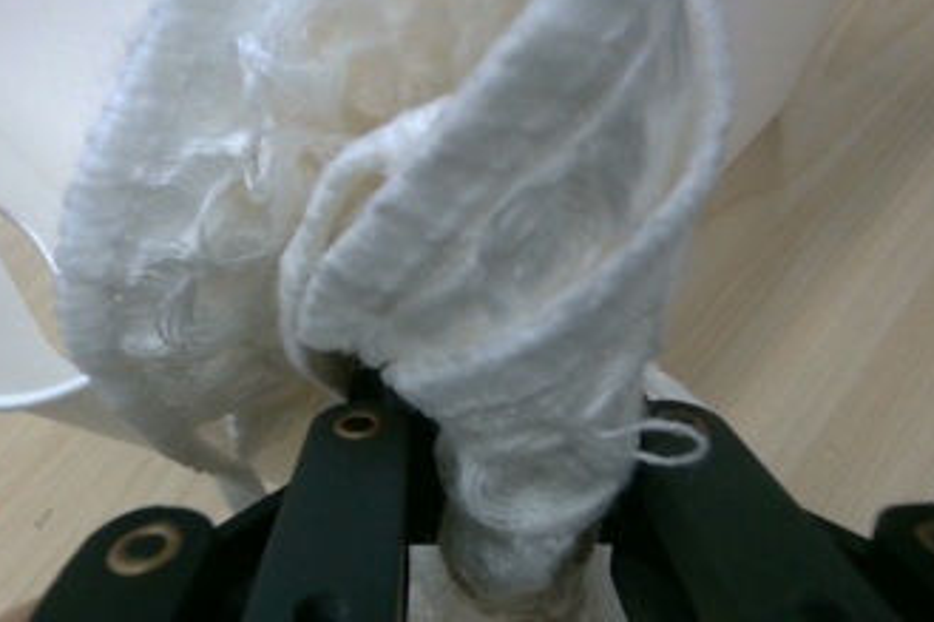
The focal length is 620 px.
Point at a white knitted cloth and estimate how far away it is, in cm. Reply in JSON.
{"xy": [396, 174], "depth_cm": 6.0}
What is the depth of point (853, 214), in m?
0.220
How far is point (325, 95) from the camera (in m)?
0.070
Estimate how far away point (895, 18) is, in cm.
25.0
